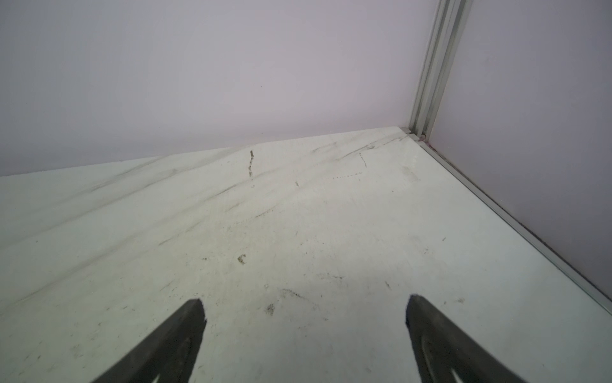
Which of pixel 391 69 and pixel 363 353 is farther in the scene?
pixel 391 69

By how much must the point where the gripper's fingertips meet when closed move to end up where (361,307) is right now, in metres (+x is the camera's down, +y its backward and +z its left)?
(0.043, -0.081, -0.049)

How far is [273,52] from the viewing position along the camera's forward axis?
33.2cm

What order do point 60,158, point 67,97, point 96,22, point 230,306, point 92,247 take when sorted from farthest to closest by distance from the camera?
point 60,158 → point 67,97 → point 96,22 → point 92,247 → point 230,306

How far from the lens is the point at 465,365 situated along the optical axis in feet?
0.201

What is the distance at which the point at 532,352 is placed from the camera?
149mm

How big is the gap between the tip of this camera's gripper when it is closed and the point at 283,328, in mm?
90

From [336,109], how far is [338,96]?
0.073ft

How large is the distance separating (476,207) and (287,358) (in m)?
0.253

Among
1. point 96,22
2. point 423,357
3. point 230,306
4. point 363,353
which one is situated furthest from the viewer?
point 96,22

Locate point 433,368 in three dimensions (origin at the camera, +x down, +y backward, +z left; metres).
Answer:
(0.063, -0.078, -0.048)

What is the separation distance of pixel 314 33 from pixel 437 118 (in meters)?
0.254

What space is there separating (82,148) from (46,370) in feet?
1.112

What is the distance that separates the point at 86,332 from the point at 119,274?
0.154 feet

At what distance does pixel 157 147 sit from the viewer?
1.250 feet

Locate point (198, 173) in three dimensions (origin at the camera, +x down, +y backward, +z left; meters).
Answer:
(-0.017, -0.326, 0.157)

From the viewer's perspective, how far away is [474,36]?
0.302 metres

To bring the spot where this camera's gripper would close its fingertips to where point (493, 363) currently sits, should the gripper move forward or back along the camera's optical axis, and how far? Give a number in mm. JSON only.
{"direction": "back", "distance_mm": 35}

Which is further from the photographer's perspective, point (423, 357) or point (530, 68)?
point (530, 68)

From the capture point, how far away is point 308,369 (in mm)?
147

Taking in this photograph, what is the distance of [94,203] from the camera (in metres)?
0.285

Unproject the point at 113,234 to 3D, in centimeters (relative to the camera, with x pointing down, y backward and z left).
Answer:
(5.2, -24.3, 21.5)

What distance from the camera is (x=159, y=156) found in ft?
1.202

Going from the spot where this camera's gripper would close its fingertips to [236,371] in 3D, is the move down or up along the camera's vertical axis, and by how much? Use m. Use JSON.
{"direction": "down", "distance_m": 0.070}

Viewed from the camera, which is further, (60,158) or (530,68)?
(60,158)

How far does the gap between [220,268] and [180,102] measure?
0.274 meters

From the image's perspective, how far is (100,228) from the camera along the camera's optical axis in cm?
25.2
